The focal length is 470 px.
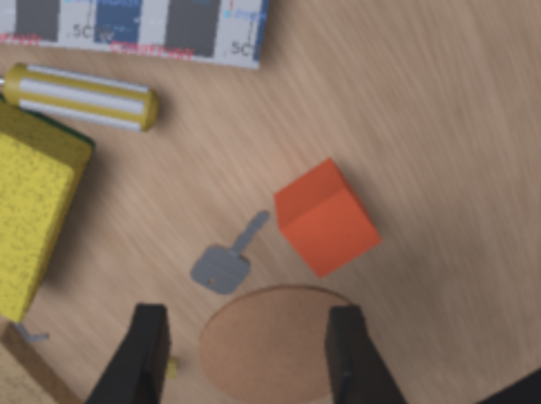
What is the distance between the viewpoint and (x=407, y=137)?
21.6 cm

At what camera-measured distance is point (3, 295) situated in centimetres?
20.1

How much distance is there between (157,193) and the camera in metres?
0.22

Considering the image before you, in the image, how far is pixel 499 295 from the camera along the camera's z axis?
0.891ft

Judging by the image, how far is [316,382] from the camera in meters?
0.29

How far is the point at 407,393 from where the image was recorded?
309mm

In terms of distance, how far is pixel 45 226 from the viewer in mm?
184

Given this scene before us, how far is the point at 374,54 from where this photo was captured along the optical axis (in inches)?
7.73
